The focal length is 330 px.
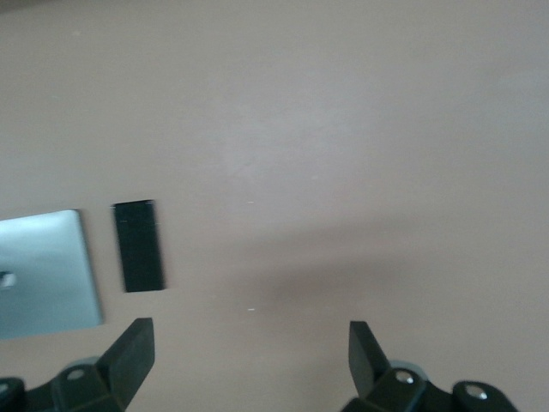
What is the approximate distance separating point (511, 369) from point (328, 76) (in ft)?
1.890

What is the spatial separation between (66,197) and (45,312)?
0.212 meters

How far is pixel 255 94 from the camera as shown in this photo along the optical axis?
1.765ft

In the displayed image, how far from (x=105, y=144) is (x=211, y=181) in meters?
0.192

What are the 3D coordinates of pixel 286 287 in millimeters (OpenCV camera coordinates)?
(16, 136, 567)

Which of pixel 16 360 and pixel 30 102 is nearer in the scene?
pixel 30 102

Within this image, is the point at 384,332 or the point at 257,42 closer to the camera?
the point at 257,42

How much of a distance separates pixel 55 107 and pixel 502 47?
2.400 feet

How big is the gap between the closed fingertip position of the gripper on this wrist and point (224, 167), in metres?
0.416

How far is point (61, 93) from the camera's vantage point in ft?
1.827

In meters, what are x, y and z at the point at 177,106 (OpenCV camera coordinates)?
(-0.165, -0.166, 0.548)

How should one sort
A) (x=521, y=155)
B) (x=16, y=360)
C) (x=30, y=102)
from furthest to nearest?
(x=16, y=360), (x=30, y=102), (x=521, y=155)

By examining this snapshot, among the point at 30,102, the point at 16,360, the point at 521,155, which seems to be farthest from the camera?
the point at 16,360

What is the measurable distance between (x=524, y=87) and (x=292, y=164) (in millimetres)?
380

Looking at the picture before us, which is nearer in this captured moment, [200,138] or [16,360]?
[200,138]

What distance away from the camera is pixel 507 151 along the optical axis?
0.523 metres

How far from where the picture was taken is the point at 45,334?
0.600 meters

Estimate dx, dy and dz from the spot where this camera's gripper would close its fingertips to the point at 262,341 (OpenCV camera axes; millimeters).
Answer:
(-13, 174, 415)

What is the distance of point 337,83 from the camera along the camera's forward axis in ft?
1.734

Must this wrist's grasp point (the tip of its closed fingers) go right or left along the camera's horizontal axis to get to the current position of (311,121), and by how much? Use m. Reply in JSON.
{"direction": "right", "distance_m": 0.068}

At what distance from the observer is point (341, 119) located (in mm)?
534

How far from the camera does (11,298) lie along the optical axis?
589mm

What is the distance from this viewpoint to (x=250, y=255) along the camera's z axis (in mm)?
565

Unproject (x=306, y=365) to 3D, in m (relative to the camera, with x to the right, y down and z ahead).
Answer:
(0.052, 0.276, 0.578)

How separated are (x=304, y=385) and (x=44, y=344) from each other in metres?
0.480

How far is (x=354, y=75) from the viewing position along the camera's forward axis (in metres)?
0.526

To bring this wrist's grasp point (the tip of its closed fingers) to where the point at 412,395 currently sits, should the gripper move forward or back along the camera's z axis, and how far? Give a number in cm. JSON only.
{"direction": "back", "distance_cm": 6.8}
